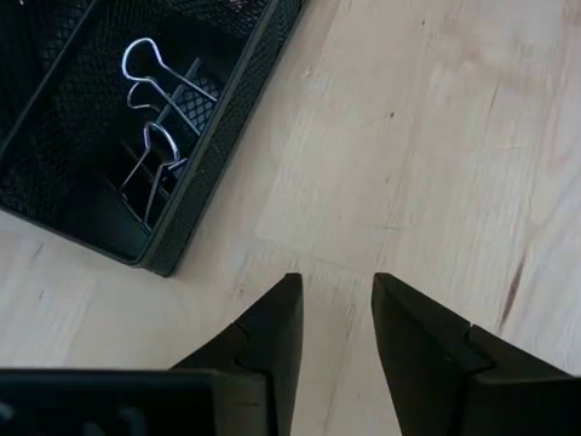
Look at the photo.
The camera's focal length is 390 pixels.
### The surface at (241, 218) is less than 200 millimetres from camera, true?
yes

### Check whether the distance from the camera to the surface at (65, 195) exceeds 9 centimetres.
yes

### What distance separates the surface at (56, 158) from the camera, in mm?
131 millimetres

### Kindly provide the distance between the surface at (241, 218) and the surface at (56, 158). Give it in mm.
66 millimetres

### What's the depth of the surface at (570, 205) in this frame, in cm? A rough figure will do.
15 centimetres

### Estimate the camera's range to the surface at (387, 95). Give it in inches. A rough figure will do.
6 inches

